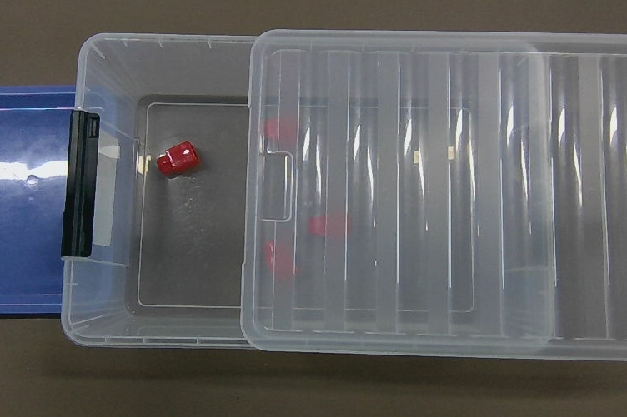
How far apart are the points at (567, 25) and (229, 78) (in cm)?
53.0
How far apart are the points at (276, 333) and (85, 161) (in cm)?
31.2
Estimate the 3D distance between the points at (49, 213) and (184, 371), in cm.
30.8
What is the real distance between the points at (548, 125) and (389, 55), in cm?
20.9
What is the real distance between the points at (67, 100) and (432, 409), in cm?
70.0
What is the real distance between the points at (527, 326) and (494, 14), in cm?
49.8
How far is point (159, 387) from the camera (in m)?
0.833
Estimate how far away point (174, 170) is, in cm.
83.6
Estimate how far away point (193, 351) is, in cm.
83.7
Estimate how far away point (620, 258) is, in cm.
70.0
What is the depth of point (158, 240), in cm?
84.8
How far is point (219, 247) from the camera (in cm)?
84.9
